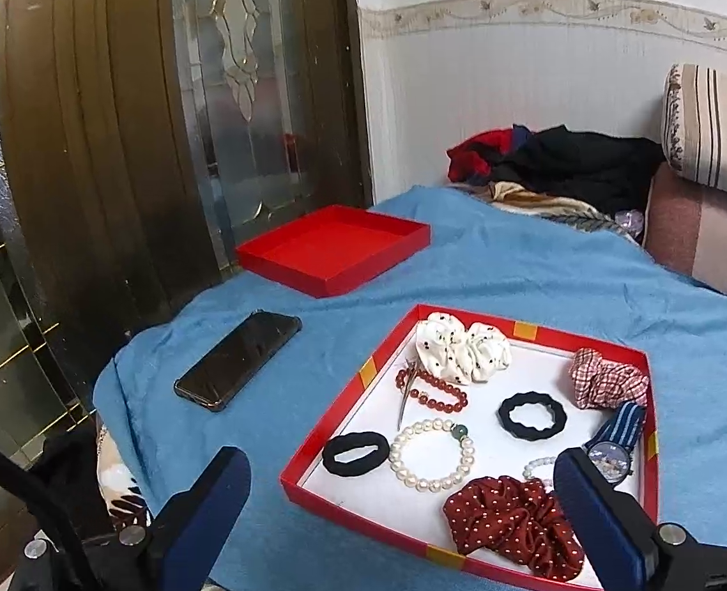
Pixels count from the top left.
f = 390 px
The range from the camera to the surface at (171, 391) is 384 millimetres.
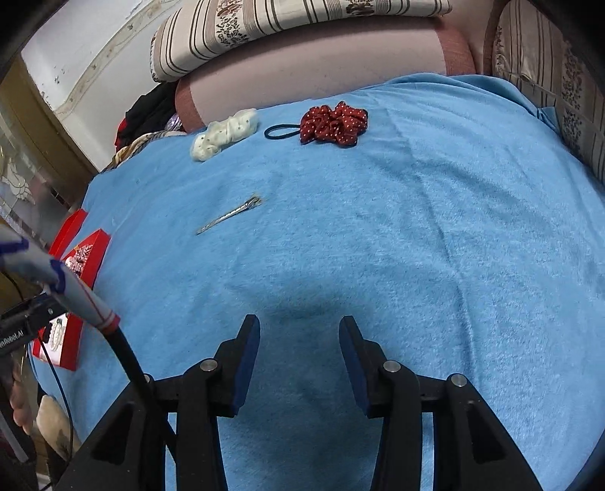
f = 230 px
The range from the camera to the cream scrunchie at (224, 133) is 325 millimetres.
